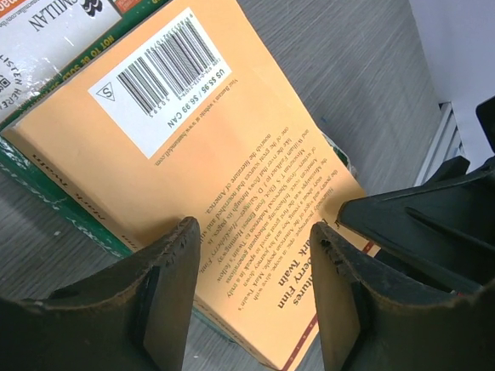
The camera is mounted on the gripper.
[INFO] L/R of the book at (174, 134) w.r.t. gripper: left
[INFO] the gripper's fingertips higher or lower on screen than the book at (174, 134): lower
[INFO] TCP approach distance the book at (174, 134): 2.5 centimetres
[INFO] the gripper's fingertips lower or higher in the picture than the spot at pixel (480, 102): lower
